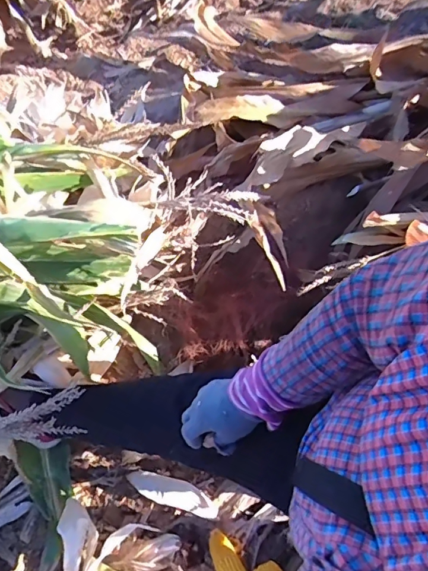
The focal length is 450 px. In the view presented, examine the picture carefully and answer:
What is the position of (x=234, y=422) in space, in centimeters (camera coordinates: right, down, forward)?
(2.7, 18.5, 59.4)

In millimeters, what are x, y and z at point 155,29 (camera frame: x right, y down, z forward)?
(-209, -925, 1691)

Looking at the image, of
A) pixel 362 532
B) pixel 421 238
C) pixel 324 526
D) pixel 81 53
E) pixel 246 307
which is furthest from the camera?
pixel 81 53

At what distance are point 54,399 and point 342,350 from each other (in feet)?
1.61

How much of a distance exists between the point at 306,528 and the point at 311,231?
80.1 centimetres

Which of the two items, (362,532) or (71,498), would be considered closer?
(362,532)

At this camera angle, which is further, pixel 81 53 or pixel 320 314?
pixel 81 53

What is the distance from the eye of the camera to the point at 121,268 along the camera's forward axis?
88.2 centimetres

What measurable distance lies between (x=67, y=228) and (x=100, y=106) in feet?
1.79

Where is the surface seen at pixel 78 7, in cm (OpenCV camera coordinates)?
(-53.5, -109.4, 185.3)

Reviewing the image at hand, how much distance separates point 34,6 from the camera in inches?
69.03

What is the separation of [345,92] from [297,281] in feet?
2.08

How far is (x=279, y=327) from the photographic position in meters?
0.99

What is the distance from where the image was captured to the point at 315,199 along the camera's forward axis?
3.664 feet

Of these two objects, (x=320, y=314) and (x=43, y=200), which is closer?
(x=320, y=314)

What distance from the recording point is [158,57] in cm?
160.0

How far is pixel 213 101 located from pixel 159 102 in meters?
0.30

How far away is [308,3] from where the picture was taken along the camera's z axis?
64.19 inches

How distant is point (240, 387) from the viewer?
1.951ft

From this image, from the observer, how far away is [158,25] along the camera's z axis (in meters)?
1.70

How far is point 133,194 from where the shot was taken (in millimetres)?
997

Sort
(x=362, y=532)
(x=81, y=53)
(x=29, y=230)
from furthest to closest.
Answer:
(x=81, y=53)
(x=29, y=230)
(x=362, y=532)
